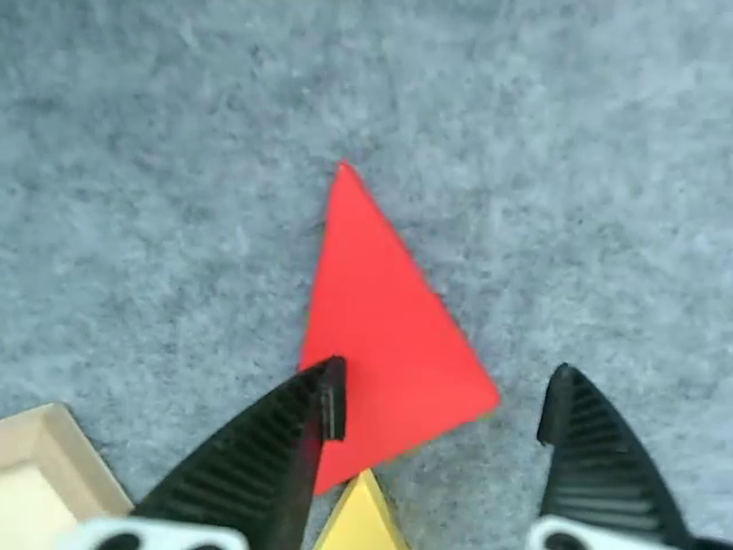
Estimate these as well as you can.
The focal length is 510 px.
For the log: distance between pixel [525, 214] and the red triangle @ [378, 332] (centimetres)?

4.3 centimetres

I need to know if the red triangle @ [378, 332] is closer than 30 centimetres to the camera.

Yes

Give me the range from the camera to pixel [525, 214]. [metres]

0.116 metres

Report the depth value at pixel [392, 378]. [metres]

0.127 metres

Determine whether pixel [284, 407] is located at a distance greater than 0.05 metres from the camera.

Yes

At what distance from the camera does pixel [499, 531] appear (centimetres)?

15.0 centimetres

